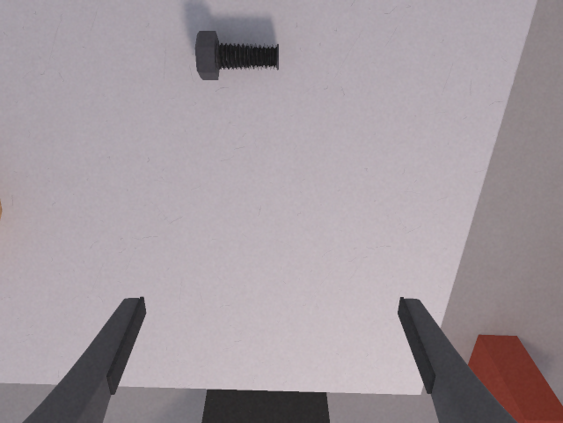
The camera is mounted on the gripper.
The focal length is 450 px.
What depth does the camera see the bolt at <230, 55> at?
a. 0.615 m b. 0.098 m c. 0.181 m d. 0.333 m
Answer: d
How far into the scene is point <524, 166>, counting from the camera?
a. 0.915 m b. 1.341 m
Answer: b
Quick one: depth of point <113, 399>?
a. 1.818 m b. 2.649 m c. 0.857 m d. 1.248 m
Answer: a
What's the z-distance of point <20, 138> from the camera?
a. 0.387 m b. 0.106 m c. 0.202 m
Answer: a
